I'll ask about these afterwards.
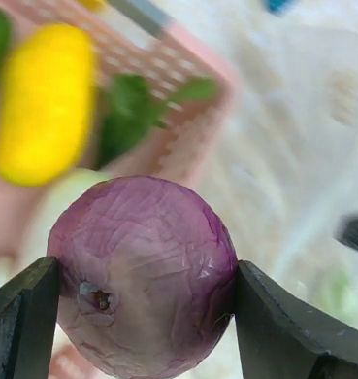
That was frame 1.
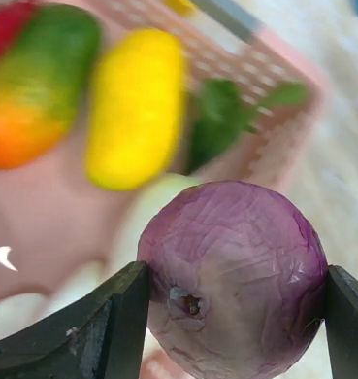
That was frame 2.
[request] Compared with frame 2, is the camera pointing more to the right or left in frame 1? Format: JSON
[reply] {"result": "right"}
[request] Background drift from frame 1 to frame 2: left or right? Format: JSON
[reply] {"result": "right"}
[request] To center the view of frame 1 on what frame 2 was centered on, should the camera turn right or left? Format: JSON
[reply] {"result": "left"}
